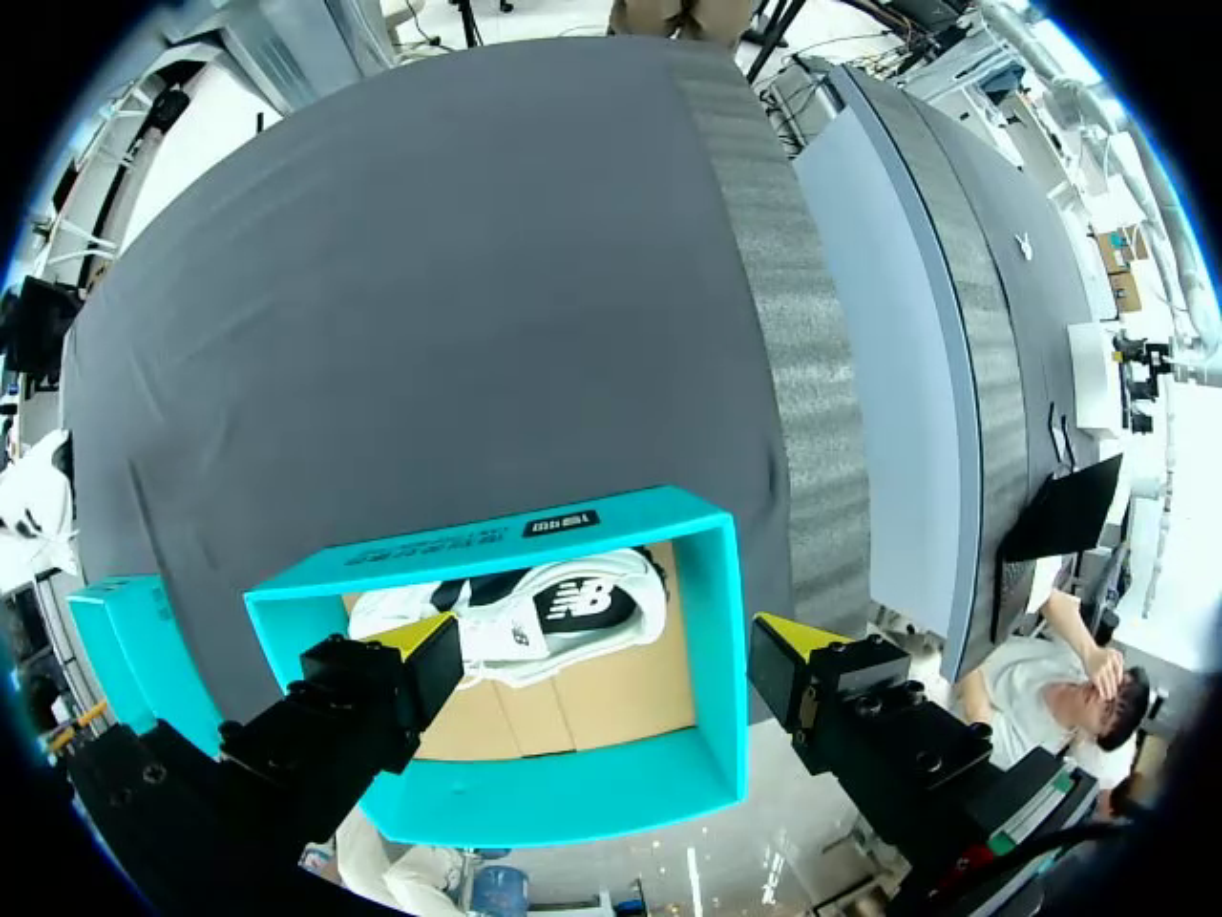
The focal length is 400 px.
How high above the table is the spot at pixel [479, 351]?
Its height is 0mm.
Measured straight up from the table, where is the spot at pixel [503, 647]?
It's 100mm up.
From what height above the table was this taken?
It's 369mm up.
